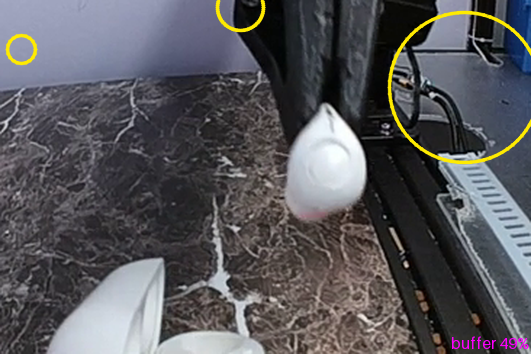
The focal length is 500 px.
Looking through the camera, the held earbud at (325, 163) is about 92 millimeters away.
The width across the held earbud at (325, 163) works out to 15 millimeters.
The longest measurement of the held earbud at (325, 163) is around 23 millimeters.
